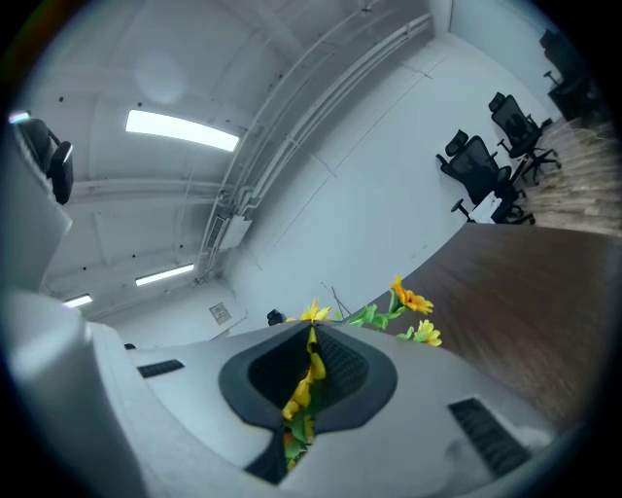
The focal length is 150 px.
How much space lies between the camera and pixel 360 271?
7.361ft

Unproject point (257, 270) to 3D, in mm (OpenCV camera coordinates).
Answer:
(-1302, 599, 3336)

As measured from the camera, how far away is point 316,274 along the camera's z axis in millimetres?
2612

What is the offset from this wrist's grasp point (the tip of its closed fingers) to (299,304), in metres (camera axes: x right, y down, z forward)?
(-0.244, 1.182, 2.818)

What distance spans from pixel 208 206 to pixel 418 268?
326.8 centimetres

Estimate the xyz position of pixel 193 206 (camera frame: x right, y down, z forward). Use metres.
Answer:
(-2.164, -0.715, 2.222)

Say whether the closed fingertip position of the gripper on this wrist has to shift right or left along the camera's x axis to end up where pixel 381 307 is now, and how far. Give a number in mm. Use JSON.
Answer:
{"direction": "right", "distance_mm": 328}

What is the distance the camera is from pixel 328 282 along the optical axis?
2527mm

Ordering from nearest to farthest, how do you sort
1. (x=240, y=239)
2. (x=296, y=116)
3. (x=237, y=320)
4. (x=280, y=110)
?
(x=280, y=110) < (x=296, y=116) < (x=240, y=239) < (x=237, y=320)

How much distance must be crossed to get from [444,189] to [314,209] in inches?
76.89

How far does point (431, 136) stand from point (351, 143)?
1.173m

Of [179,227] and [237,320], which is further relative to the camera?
[237,320]

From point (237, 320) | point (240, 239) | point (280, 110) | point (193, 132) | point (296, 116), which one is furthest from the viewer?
point (237, 320)

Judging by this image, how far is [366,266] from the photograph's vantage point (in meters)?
2.180

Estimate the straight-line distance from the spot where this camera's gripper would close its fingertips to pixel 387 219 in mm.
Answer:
2154

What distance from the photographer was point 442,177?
1455 millimetres

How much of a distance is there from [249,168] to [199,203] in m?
1.148

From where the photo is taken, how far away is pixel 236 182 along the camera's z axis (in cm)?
249.8

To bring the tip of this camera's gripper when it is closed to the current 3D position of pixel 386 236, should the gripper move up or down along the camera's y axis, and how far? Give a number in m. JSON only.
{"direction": "up", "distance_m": 0.179}

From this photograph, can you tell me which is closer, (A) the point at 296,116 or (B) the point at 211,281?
(A) the point at 296,116

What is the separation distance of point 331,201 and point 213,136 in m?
1.785

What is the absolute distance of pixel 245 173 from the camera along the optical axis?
226.5 cm

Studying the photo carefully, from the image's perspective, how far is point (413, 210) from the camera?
5.699 feet

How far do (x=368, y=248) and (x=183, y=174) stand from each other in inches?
121.65

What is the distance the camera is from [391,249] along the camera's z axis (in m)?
1.972

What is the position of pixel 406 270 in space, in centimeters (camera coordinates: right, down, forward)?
(138.6, 36.9, 191.5)

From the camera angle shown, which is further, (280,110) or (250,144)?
(250,144)
